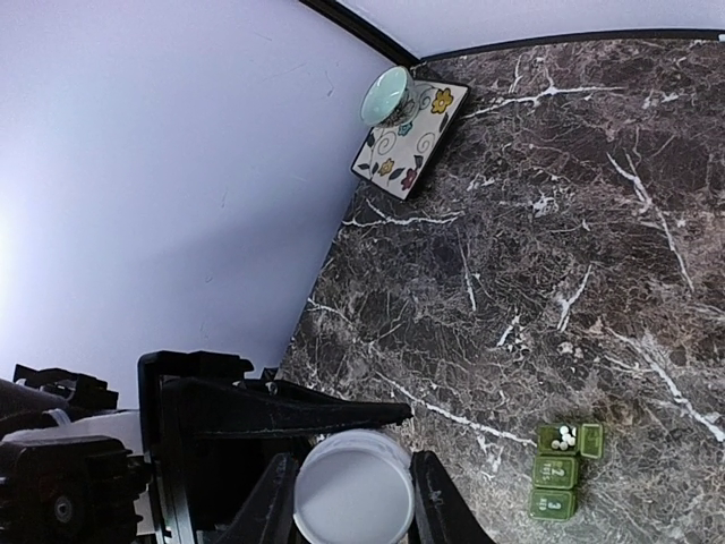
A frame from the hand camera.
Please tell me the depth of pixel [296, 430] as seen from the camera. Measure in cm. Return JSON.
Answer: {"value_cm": 12.1}
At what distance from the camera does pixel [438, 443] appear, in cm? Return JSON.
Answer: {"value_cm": 40.6}
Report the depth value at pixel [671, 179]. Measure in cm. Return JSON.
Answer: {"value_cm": 27.0}
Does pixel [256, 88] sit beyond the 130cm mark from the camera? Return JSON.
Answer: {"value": false}
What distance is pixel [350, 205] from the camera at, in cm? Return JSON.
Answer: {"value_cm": 72.1}
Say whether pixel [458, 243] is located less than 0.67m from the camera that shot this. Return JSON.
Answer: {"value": true}
